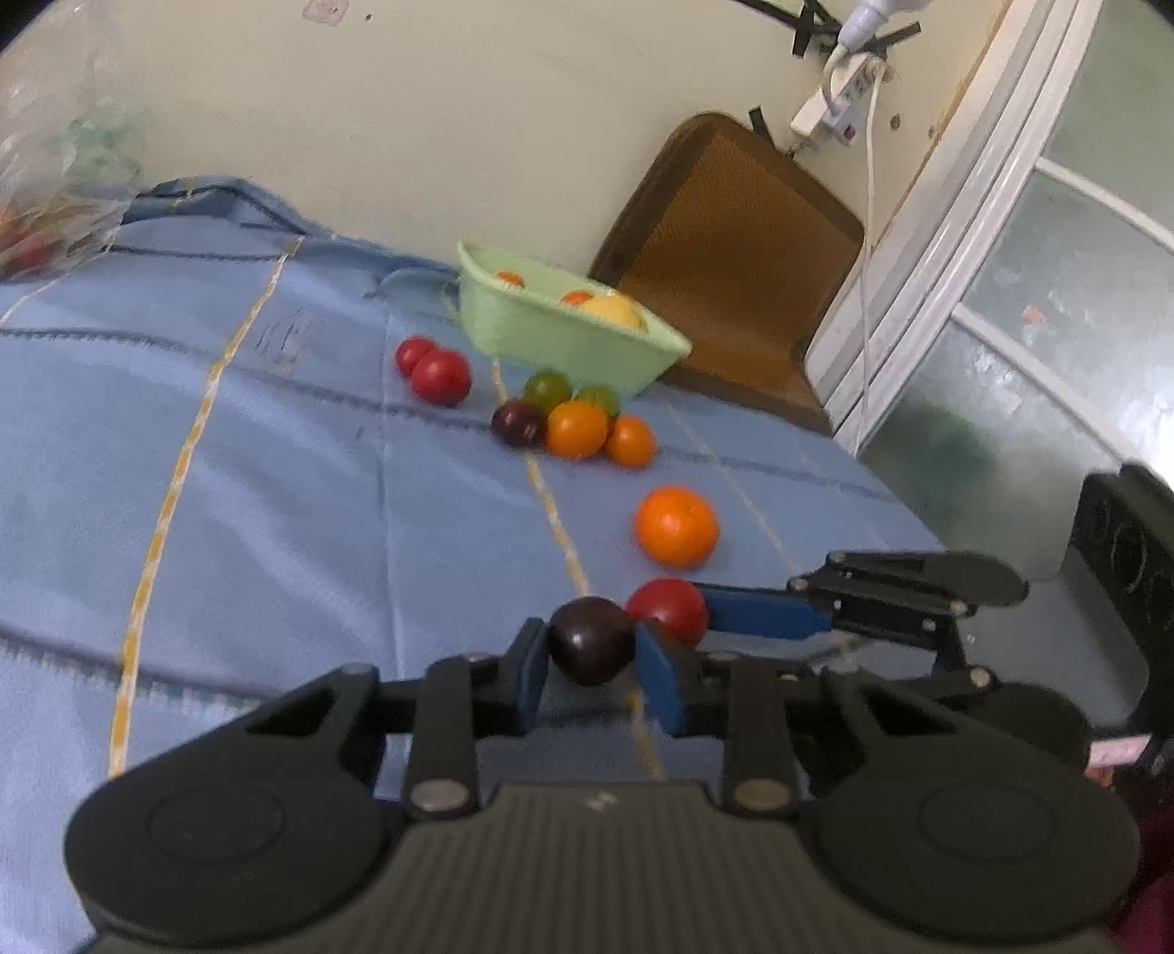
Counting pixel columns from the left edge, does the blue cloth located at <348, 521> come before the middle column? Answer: yes
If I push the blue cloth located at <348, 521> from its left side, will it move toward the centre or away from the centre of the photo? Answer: toward the centre
